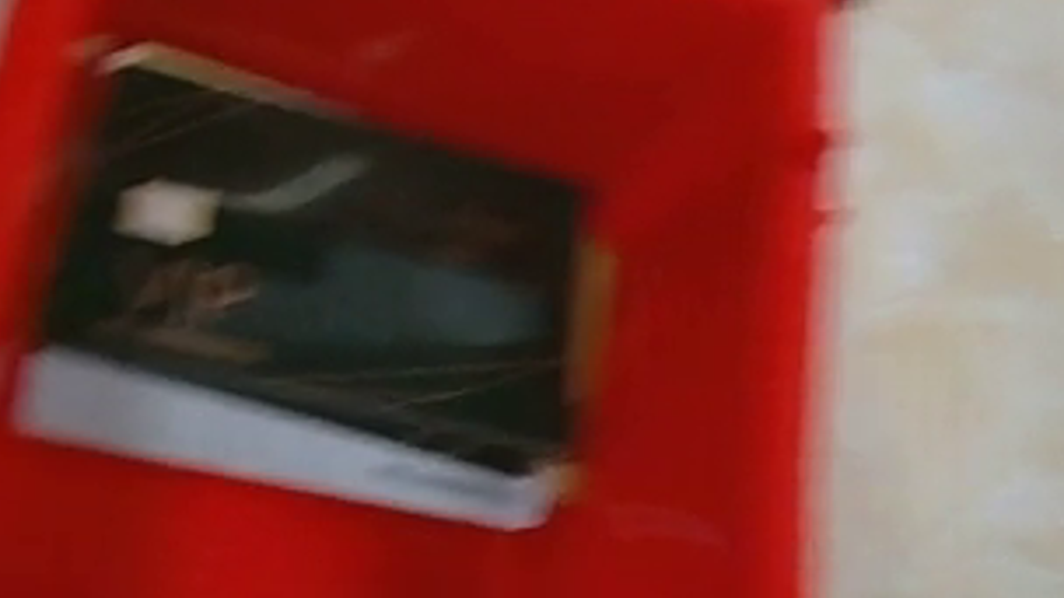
Input: Is the dark card narrower than a width of 7 in? (yes/no)
Output: yes
Input: Holding the camera still, in which sideways direction must the dark card be moved to be centred in the image?
Output: right
